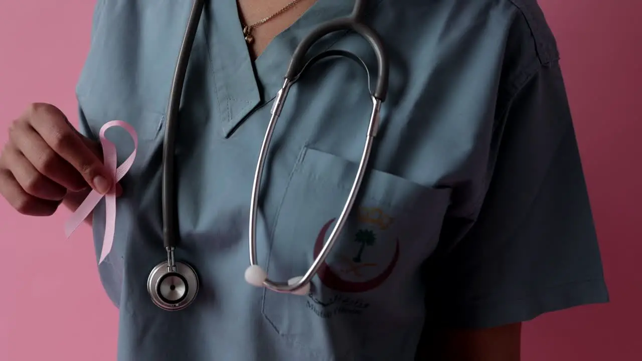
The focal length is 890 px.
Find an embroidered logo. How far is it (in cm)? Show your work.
Pixel: (355, 264)
Opposite edges: (324, 317), (384, 213)
Size in pixels = sqrt((384 - 324)**2 + (317 - 213)**2) = 120 px
Real size ~ 10.1 cm
Distance from the camera = focal length * real size / size in pixels = 890 * 10.1 / 120 = 74.9 cm
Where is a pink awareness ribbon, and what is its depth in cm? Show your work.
Pixel: (110, 194)
Opposite edges: (98, 262), (124, 123)
Size in pixels = sqrt((124 - 98)**2 + (262 - 123)**2) = 141 px
Real size ~ 12.6 cm
Distance from the camera = focal length * real size / size in pixels = 890 * 12.6 / 141 = 79.5 cm
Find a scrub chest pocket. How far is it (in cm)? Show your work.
Pixel: (357, 257)
Opposite edges: (336, 354), (368, 169)
Size in pixels = sqrt((368 - 336)**2 + (354 - 169)**2) = 188 px
Real size ~ 15.8 cm
Distance from the camera = focal length * real size / size in pixels = 890 * 15.8 / 188 = 74.8 cm
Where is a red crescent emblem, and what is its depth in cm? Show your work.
Pixel: (342, 283)
Opposite edges: (314, 257), (384, 281)
Size in pixels = sqrt((384 - 314)**2 + (281 - 257)**2) = 74 px
Real size ~ 6.2 cm
Distance from the camera = focal length * real size / size in pixels = 890 * 6.2 / 74 = 74.6 cm
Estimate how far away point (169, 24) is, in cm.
83.3
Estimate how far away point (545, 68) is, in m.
0.785
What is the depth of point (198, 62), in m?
0.811
